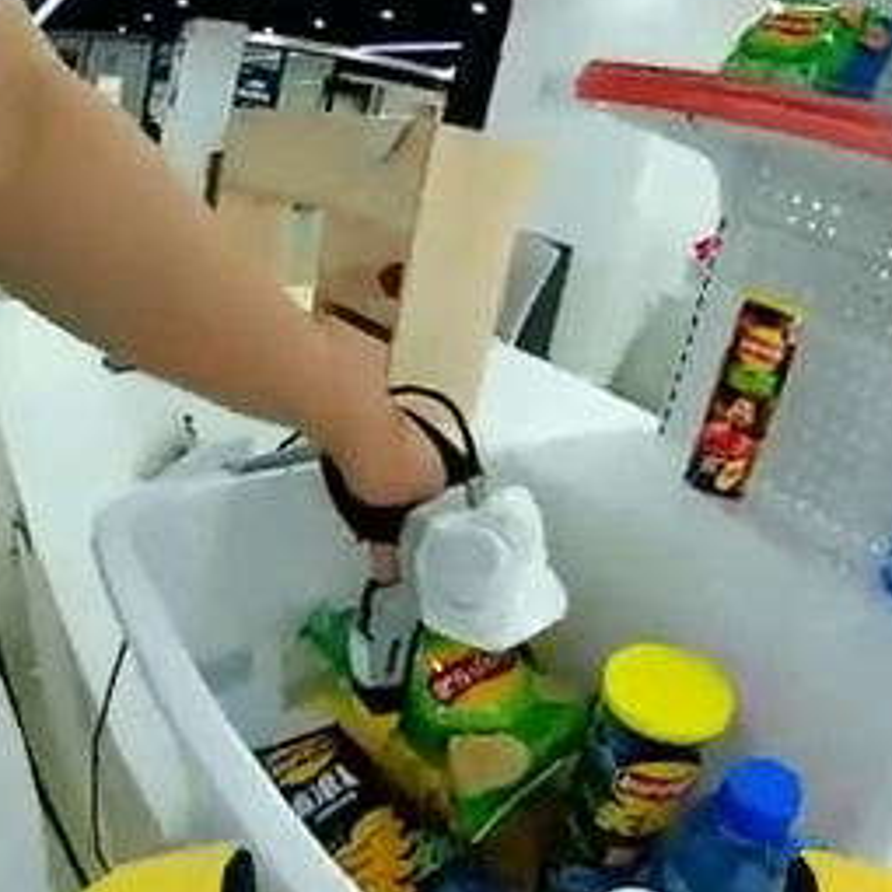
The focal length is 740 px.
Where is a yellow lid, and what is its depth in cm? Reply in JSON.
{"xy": [666, 694], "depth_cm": 36.7}
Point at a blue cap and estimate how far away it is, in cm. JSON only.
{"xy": [760, 799], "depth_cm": 30.9}
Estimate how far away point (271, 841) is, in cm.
21.5
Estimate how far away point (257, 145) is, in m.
1.292
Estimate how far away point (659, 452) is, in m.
0.826
